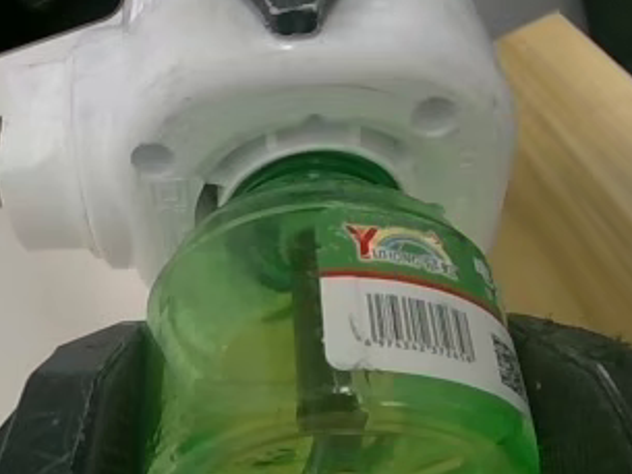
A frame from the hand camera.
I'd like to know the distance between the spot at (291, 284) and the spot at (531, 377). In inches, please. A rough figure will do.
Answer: 1
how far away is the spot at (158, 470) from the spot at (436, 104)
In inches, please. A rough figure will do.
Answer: 2
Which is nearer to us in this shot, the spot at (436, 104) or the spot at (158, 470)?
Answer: spot at (158, 470)
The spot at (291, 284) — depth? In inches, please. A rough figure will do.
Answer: 3
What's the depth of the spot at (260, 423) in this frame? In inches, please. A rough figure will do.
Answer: 3
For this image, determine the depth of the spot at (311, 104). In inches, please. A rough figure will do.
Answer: 4
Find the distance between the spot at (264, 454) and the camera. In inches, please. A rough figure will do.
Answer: 3
